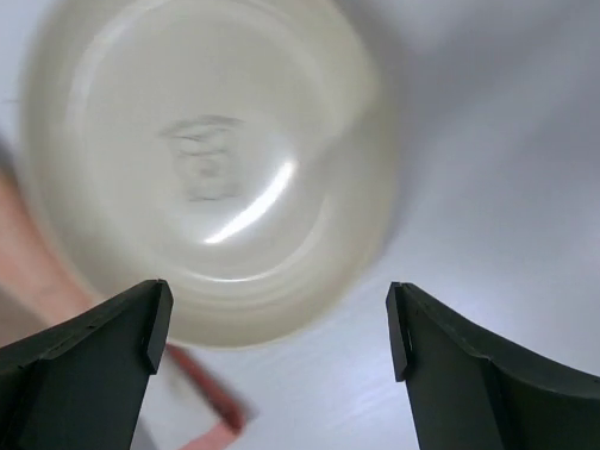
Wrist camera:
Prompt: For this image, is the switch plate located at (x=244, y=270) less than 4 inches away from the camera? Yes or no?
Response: No switch plate in view, so I can't say.

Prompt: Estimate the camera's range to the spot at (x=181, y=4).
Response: Along the camera's viewing axis, the spot at (x=181, y=4) is 9.0 inches out.

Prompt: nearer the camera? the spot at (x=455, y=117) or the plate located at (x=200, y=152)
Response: Of the spot at (x=455, y=117) and the plate located at (x=200, y=152), the shallower in depth is the spot at (x=455, y=117).

